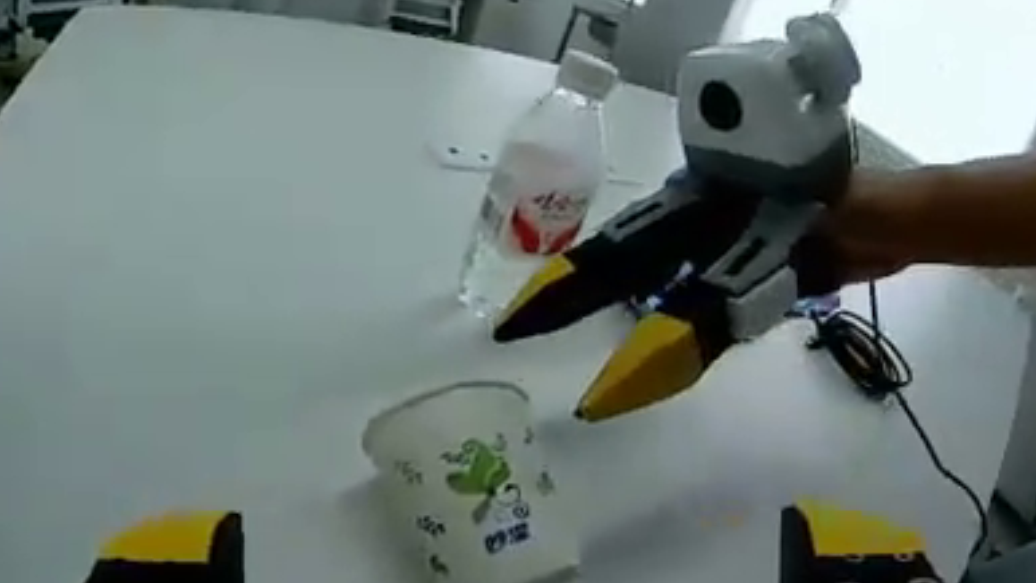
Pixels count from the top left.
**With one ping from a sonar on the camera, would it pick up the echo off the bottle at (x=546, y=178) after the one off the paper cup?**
Yes.

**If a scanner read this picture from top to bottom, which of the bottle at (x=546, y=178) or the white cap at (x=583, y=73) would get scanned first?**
The white cap.

